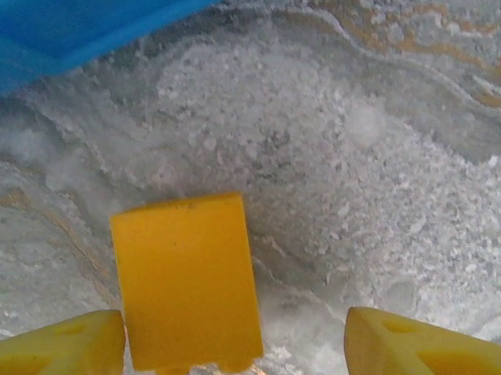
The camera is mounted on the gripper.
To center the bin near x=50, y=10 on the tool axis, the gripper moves 3.6 cm left and 6.9 cm up.
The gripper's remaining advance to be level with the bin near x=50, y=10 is 1.5 cm.
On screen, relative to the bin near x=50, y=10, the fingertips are lower.
